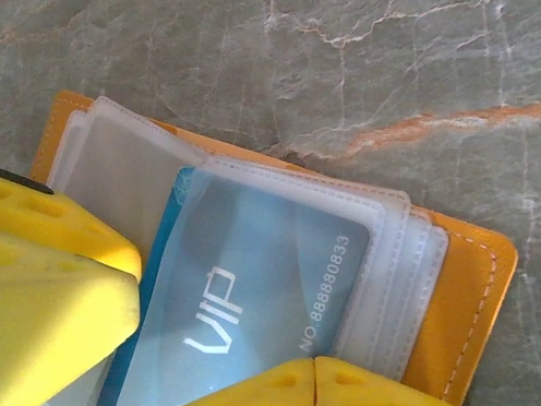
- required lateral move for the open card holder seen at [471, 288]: Right
